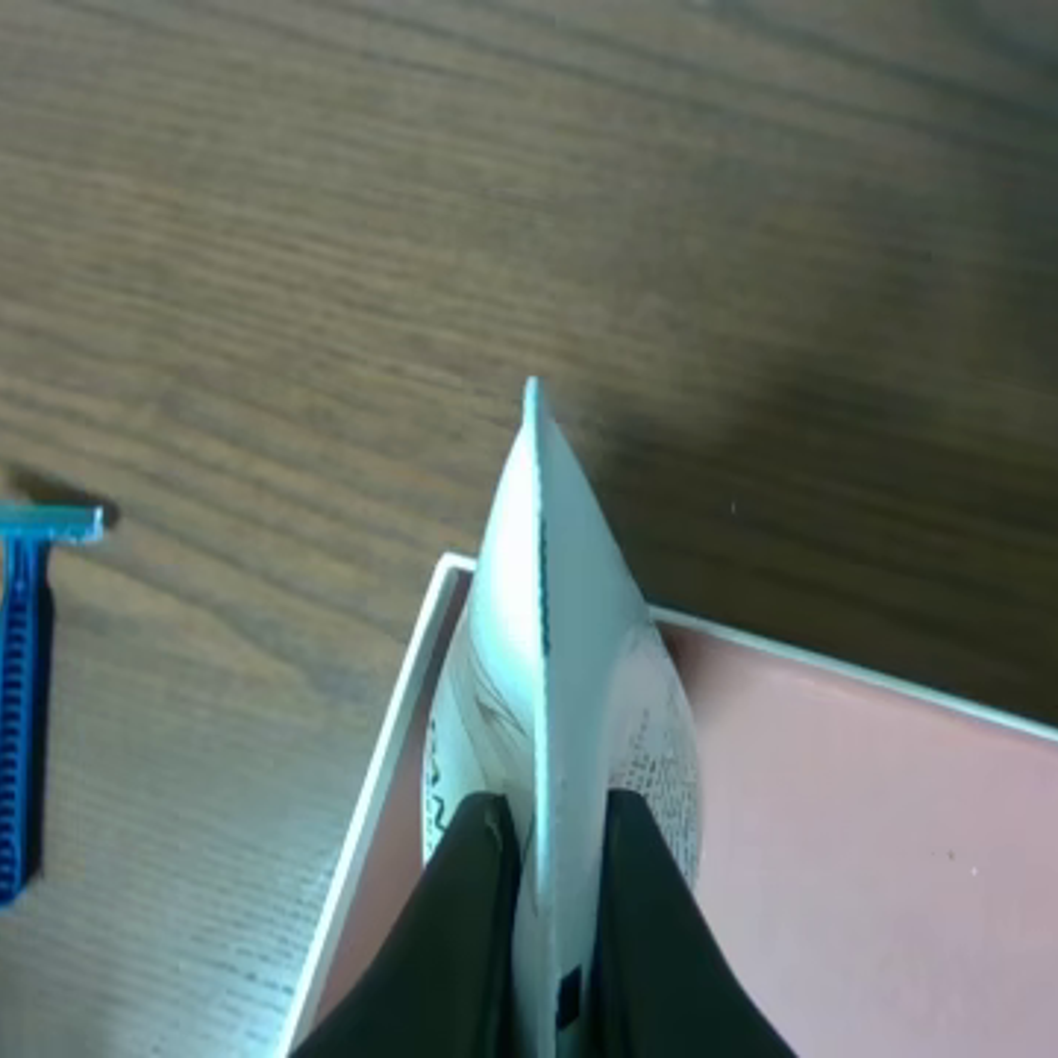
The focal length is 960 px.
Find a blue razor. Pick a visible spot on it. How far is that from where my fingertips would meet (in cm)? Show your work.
Where the fingertips would meet: at (544, 874), depth ≈ 9.5 cm
Blue razor: at (30, 527), depth ≈ 27.8 cm
Ahead = object depth - fingertip depth = 27.8 - 9.5 = 18.3 cm
Right of the fingertips ≈ -15.1 cm
Down from the fingertips ≈ -3.4 cm
Total distance = √(ahead² + right² + down²) = √(18.3² + (-15.1)² + (-3.4)²) = 24.0 cm
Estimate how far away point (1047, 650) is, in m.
0.250
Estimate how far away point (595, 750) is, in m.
0.089
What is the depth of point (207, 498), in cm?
28.4
